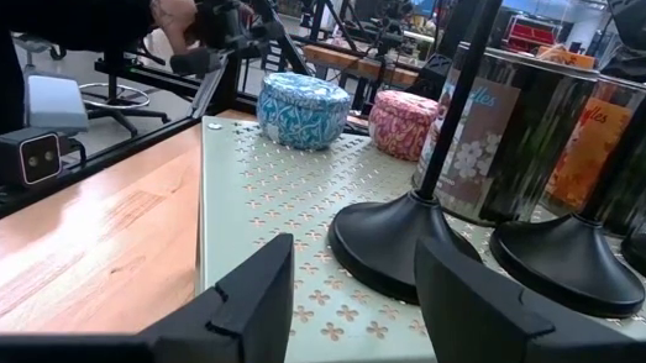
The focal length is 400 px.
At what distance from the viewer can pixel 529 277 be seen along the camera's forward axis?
0.738ft

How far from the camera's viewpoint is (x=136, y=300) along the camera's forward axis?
0.996ft

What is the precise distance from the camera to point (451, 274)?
0.267 ft

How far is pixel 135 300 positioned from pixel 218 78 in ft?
1.715

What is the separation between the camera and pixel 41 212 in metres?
0.378

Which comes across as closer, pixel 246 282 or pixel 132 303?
pixel 246 282

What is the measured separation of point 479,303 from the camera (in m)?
0.070

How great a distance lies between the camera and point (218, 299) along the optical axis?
6.9 centimetres

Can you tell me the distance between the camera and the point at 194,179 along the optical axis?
0.493 m

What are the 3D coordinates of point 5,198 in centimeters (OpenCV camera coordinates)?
(-30.7, 1.6, 38.3)

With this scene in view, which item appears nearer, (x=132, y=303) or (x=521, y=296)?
(x=521, y=296)

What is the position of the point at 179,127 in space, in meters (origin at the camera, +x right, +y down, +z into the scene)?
(-0.230, -0.086, 0.642)

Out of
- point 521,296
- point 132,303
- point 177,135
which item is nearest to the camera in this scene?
point 521,296

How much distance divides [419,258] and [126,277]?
0.295 m

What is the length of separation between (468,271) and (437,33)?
0.728 meters

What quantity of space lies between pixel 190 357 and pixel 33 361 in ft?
0.047

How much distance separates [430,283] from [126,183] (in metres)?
0.443

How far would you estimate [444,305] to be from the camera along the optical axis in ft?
0.280

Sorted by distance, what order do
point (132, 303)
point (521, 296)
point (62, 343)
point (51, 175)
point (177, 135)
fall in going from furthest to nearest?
point (177, 135)
point (51, 175)
point (132, 303)
point (521, 296)
point (62, 343)

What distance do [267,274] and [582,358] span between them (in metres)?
0.054

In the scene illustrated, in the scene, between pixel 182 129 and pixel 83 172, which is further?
pixel 182 129

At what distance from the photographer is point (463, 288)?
7.6cm

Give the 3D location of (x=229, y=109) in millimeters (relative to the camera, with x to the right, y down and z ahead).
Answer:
(-184, -141, 788)
